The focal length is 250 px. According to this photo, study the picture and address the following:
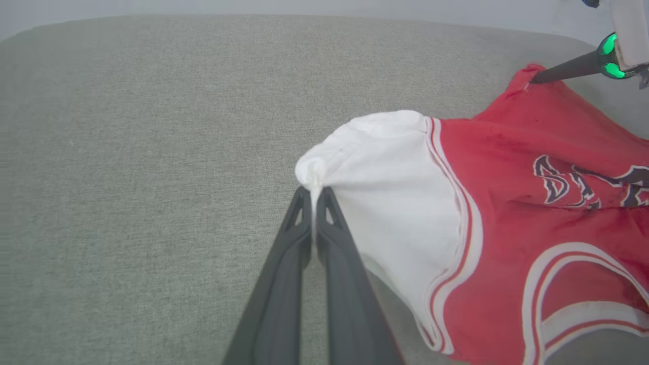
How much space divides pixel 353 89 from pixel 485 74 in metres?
0.189

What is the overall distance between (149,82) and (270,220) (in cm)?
19.7

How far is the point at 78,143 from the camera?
199mm

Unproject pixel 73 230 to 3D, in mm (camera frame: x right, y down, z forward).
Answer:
(-172, 39, 163)

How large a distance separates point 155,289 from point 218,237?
48 mm

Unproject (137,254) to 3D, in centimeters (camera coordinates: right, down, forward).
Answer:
(-12.4, 5.3, 16.0)

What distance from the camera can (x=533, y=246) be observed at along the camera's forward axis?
18.9cm

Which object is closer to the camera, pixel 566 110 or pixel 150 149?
pixel 150 149

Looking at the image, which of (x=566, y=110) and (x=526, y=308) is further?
(x=566, y=110)

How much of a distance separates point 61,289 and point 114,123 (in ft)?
0.450

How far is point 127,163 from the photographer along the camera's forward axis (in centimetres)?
19.3

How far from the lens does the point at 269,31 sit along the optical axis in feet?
1.074

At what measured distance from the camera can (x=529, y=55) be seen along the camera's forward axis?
0.370 m

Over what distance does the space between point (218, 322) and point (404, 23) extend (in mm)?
438

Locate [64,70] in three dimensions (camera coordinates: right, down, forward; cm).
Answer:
(-28.1, -11.1, 25.3)

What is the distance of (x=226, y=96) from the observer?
24.5 centimetres

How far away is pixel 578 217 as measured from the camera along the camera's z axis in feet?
0.682

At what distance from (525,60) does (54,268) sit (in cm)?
56.2

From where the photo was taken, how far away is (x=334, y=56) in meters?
0.304

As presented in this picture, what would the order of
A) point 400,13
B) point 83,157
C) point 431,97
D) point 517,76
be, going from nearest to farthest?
point 83,157, point 431,97, point 517,76, point 400,13

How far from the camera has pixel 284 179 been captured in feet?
0.664

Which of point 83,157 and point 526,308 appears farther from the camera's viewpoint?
point 83,157

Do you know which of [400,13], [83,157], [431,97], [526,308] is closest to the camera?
[526,308]
